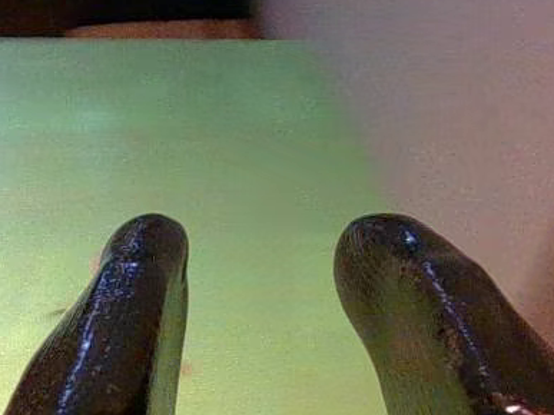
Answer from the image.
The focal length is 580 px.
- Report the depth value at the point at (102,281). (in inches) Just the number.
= 2.9
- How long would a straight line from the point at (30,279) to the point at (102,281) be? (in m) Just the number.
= 0.343
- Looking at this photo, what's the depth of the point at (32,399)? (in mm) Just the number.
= 59
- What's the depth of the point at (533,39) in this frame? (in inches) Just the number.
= 10.6
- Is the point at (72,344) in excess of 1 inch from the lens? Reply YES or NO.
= YES
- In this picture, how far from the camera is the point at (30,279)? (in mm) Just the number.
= 382
